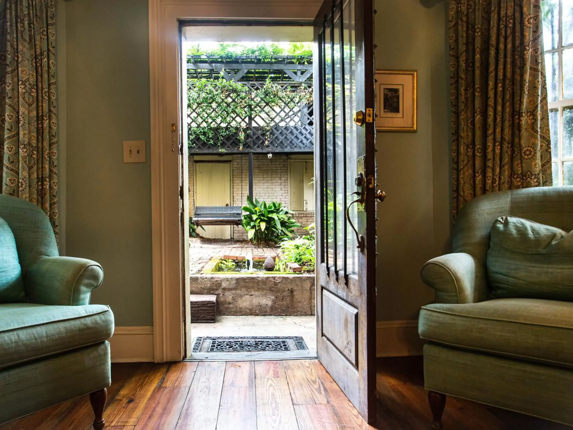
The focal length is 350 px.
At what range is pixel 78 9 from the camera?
198 cm

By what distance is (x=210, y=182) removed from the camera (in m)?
10.3

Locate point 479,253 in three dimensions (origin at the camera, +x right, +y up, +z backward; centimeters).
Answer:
(89, -18, -164)

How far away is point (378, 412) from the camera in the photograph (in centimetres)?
146

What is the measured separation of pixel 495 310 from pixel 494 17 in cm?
159

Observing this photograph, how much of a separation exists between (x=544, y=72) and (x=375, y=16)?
958 mm

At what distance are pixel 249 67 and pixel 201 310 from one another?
5259 mm

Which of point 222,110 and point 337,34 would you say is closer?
point 337,34

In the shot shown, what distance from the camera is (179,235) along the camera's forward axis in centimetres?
201

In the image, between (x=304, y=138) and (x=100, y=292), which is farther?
(x=304, y=138)

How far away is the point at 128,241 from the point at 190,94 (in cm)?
591

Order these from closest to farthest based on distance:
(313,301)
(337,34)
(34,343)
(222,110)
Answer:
(34,343), (337,34), (313,301), (222,110)

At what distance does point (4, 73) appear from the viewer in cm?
180

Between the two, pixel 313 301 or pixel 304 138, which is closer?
pixel 313 301

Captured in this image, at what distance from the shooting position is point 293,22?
81.5 inches

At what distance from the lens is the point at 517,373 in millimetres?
1155

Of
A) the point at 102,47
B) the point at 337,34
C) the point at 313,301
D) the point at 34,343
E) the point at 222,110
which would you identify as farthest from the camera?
the point at 222,110

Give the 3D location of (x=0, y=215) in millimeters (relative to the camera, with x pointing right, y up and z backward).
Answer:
(-1319, -2, -1587)

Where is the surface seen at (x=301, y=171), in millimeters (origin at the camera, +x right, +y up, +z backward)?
(436, 1304, -10471)

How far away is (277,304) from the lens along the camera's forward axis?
132 inches

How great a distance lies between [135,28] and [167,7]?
0.22 meters

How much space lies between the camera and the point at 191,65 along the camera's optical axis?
21.2 ft

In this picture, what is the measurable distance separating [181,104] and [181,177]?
43cm
